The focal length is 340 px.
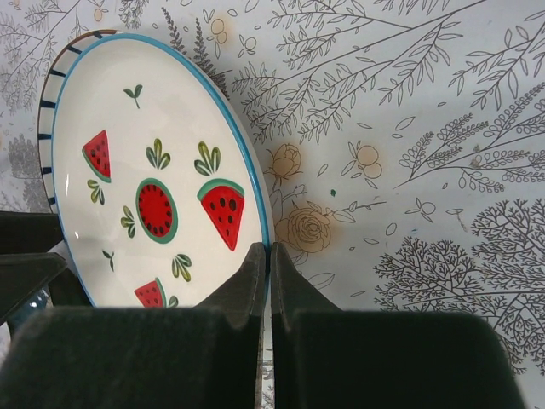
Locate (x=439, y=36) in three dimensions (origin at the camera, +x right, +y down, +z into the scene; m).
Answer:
(0.067, -0.069, 0.133)

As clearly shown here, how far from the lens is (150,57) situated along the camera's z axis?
6.86 inches

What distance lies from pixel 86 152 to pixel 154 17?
0.343 feet

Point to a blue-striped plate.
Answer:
(47,112)

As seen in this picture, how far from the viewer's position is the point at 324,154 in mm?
170

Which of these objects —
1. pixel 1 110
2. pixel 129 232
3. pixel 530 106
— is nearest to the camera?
pixel 530 106

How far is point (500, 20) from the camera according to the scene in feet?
0.40

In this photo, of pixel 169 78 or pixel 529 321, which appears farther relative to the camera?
pixel 169 78

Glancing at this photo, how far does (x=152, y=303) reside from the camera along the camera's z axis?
0.23m

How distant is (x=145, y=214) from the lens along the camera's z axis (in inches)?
8.56

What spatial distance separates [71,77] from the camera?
21.0cm

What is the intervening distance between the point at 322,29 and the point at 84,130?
17.4 centimetres

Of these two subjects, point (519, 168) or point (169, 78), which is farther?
point (169, 78)

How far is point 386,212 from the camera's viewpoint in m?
0.16

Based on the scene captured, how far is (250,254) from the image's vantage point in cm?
12.6

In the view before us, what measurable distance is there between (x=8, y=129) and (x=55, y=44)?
130 millimetres

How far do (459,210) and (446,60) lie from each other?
0.06m

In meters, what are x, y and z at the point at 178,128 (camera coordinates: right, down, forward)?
(-0.051, -0.043, 0.180)
